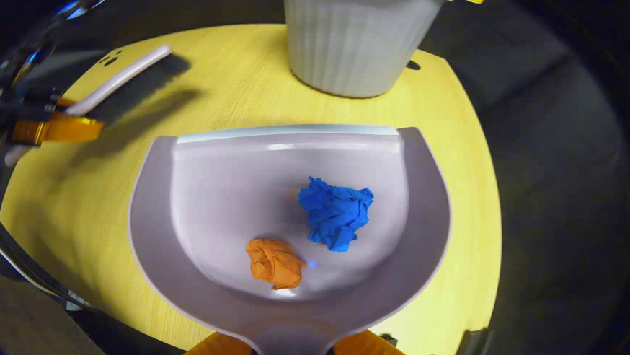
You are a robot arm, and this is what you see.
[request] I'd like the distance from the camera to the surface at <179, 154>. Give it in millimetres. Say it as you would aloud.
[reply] One hundred seventy-three millimetres
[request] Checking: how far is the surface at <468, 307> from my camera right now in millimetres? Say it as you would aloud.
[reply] One hundred seventy-three millimetres
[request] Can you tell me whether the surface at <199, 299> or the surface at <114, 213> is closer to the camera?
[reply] The surface at <199, 299>
